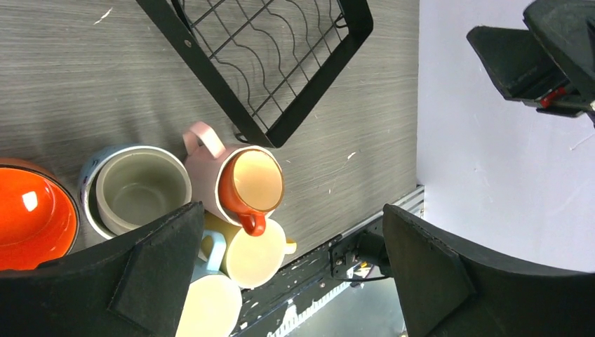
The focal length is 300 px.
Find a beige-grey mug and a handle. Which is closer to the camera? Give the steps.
Beige-grey mug: pixel (143, 189), depth ≈ 26.1 cm
Handle: pixel (255, 227), depth ≈ 28.8 cm
Compare the depths: 26.1 < 28.8
Closer: beige-grey mug
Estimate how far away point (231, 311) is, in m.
0.314
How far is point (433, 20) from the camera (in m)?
0.710
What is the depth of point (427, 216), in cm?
88.0
